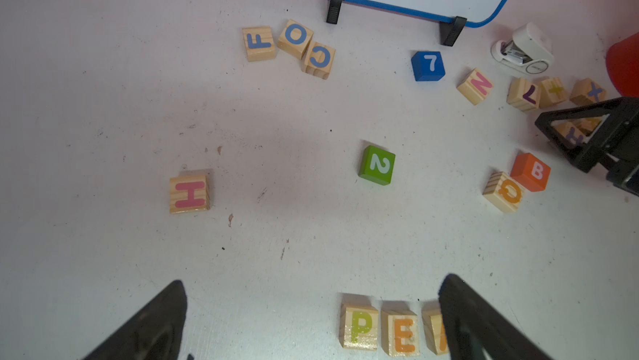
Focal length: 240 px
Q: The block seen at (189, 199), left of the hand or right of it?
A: Left.
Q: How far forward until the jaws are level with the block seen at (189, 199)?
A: 111 millimetres.
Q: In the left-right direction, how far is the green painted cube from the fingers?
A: 76 millimetres to the right.
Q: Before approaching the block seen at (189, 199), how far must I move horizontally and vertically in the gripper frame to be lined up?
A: 98 millimetres to the left / 38 millimetres down.
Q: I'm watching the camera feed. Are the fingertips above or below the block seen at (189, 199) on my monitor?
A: Below.
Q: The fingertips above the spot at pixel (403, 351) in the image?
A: Yes.
